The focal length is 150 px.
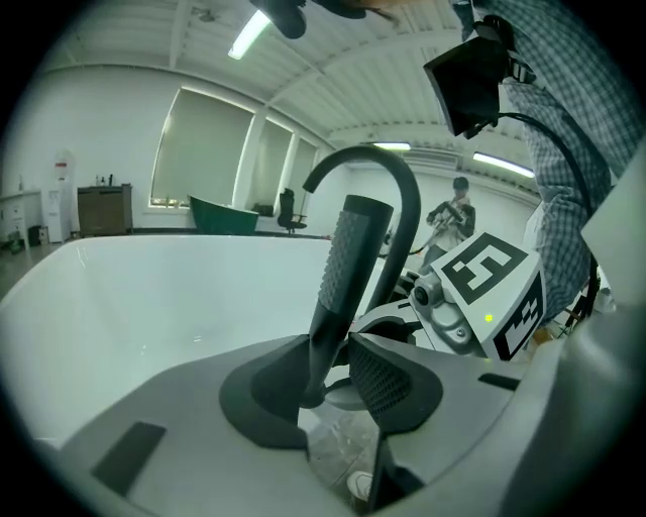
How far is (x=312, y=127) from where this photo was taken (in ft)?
9.350

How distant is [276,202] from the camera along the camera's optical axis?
3371 millimetres

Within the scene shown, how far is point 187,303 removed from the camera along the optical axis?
1.492ft

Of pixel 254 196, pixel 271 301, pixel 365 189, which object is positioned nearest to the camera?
pixel 271 301

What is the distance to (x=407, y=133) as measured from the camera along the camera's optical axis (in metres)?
2.153

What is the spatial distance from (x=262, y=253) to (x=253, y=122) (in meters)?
3.253

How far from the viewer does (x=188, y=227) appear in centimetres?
212.6

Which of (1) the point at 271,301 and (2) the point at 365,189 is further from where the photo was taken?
(2) the point at 365,189

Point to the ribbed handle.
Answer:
(344, 272)

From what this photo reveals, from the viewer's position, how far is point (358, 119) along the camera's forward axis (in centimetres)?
242.2

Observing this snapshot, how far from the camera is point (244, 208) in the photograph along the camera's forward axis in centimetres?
289.1

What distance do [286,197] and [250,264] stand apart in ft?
9.338

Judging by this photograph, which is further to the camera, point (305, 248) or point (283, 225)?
point (283, 225)

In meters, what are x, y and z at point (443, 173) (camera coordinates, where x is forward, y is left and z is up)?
(2.719, -2.629, 1.912)

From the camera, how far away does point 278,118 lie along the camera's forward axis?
2.506 meters

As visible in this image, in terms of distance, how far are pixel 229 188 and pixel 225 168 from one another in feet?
1.296

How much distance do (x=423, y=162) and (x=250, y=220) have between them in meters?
3.741

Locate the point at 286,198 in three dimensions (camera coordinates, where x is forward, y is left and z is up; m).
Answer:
(3.121, 0.876, 1.275)
